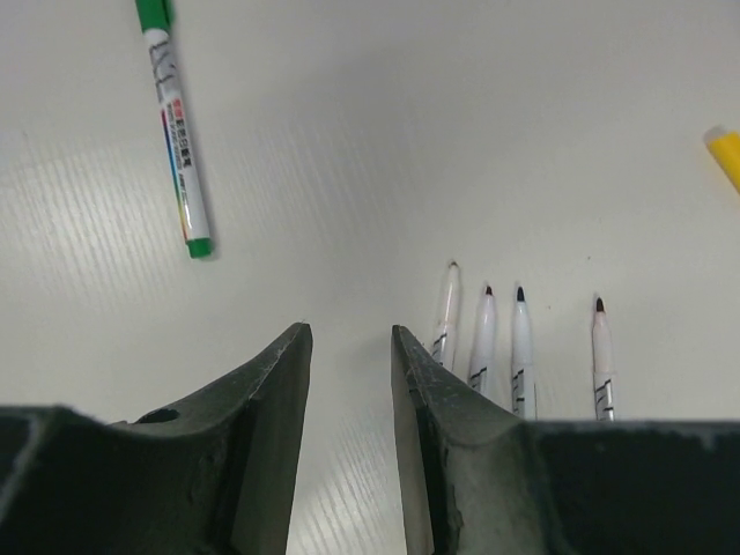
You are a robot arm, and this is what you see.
A tight bounding box around the yellow cap at (723, 143) must grow to also include the pen at (186, 191). Which side edge has to be pushed outward, the left or right one? Answer: Left
Drag the yellow cap at (723, 143) horizontally toward the nearest side edge of the frame. Which of its sides is at the front, right or left? Answer: Right
If a plan requires the pen at (186, 191) to be left of the gripper in the camera view, is that requirement met? Answer: Yes
